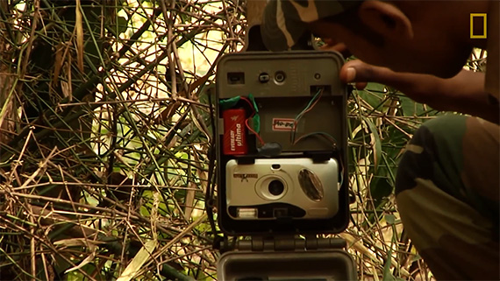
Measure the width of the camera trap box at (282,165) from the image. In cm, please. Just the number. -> 13.8
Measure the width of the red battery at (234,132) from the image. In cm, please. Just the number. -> 2.3
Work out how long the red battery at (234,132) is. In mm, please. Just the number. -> 47
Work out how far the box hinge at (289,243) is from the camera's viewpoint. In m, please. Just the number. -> 1.370
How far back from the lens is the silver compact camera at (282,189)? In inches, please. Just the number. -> 53.5
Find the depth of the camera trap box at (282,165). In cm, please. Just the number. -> 135.3
